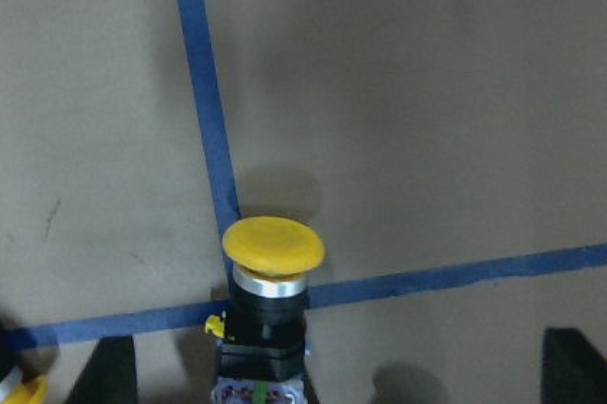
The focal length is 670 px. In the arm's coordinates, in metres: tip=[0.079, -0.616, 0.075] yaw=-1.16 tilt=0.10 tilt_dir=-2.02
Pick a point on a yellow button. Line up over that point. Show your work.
Yellow button: at (275, 246)
Where the gripper would land: (296, 200)
Offset right in the picture ≈ -0.009 m
Offset up in the picture ≈ -0.009 m
Picture right, in the arm's axes = (cos(yaw), sin(yaw)) = (cos(-1.16), sin(-1.16)) = (0.399, -0.917)
Picture up, in the arm's axes = (-sin(yaw), cos(yaw)) = (0.917, 0.399)
Move = offset right × picture right + offset up × picture up = -0.009 × (0.399, -0.917) + (-0.009) × (0.917, 0.399) = (-0.012, 0.005) m
Goal = tip + move = (0.079, -0.616) + (-0.012, 0.005) = (0.067, -0.611) m
Distance to move = √((-0.012)² + 0.005²) = 0.013 m
Already lined up (within 0.02 m)? 0.013 < 0.02, so yes
